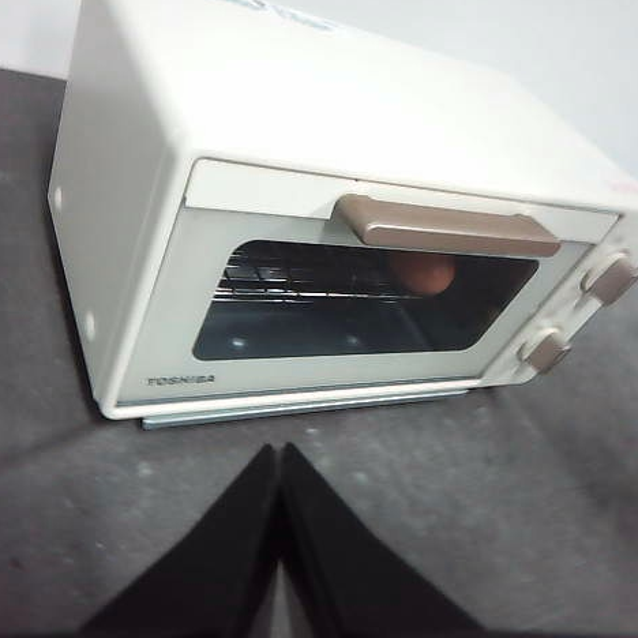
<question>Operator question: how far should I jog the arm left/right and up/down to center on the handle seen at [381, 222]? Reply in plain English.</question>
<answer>Jog 4.4 cm to the right and 1.1 cm up.</answer>
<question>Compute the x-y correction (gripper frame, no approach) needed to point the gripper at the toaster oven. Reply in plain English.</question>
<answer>You'd go 1.5 cm to the right and 1.3 cm up.</answer>
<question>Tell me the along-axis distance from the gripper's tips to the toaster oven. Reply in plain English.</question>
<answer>18.1 cm ahead.</answer>
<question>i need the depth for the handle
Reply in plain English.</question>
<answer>27.9 cm.</answer>
